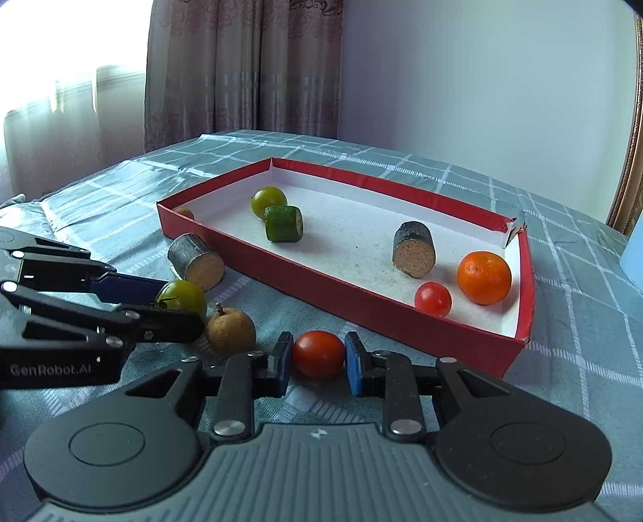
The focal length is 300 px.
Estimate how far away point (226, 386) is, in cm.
7.3
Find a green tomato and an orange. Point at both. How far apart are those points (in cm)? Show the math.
Green tomato: pixel (269, 196), depth ≈ 28.3 cm
Orange: pixel (483, 276), depth ≈ 19.8 cm
Offset in the image plane ≈ 18.4 cm
Depth offset = 28.3 - 19.8 = 8.5 cm
Straight-line distance = sqrt(offset in the image plane^2 + depth offset^2) = sqrt(18.4^2 + 8.5^2) = 20.3 cm
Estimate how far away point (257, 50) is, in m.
0.887
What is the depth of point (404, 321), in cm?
16.6
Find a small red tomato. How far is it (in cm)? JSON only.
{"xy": [432, 300], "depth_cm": 18.6}
